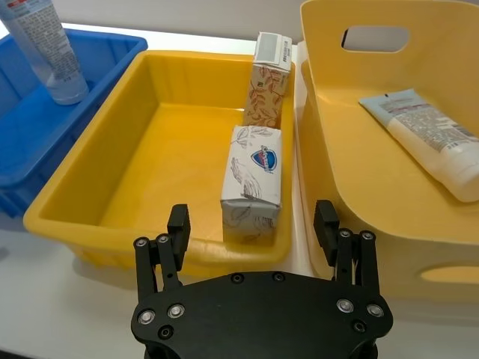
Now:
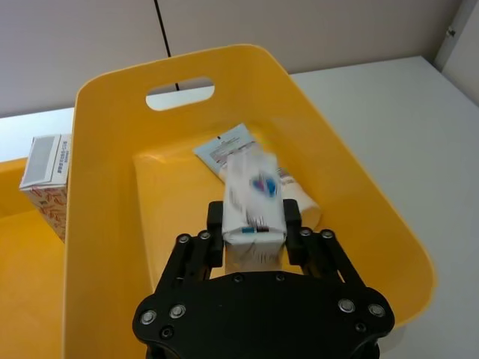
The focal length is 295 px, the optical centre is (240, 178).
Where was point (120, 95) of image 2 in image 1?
[328, 22]
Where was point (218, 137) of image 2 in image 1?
[386, 95]
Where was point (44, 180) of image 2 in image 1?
[274, 62]
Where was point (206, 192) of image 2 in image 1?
[369, 137]
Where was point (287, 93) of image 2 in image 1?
out of view
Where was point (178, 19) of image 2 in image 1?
out of view
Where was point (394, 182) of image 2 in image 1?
out of view
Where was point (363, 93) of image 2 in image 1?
out of view
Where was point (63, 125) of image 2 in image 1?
[239, 50]
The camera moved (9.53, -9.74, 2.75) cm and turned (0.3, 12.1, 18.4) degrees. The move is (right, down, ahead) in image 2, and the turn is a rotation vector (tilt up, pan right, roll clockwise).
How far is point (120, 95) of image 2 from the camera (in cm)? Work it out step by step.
Same point in image 1: (328, 22)
Lens distortion: small
Corrected for the turn = (328, 22) rotated by (-0.3, -12.1, -18.4) degrees = (213, 18)
Parallax in x = 213 - 120 = 93 px
Pixels from centre = 213 - 240 = -27 px
Depth = (focal length * move right - pixels from centre * move ahead) / parallax = (295 * 9.53 - (-27) * 2.75) / 93 = (2811.35 - (-74.25)) / 93 = 2885.6 / 93 = 31.0 cm
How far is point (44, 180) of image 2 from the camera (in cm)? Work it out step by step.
Same point in image 1: (274, 62)
Lens distortion: small
Corrected for the turn = (274, 62) rotated by (-0.3, -12.1, -18.4) degrees = (174, 68)
Parallax in x = 174 - 44 = 130 px
Pixels from centre = 174 - 240 = -66 px
Depth = (focal length * move right - pixels from centre * move ahead) / parallax = (295 * 9.53 - (-66) * 2.75) / 130 = (2811.35 - (-181.5)) / 130 = 2992.85 / 130 = 23.0 cm
